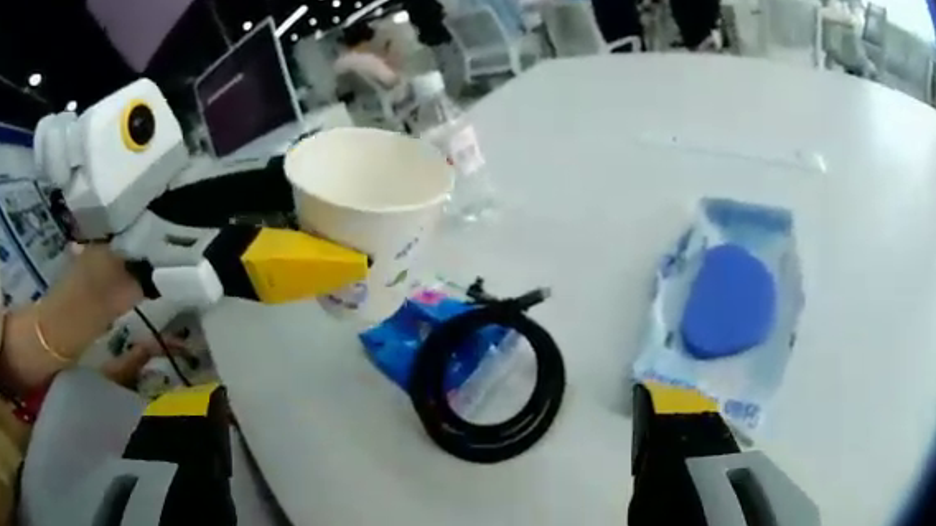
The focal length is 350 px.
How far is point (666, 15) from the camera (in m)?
1.589
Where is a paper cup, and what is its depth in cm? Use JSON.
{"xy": [371, 187], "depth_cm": 17.4}
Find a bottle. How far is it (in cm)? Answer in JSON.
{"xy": [473, 201], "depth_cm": 40.6}
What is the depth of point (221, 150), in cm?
73.8
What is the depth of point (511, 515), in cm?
15.2
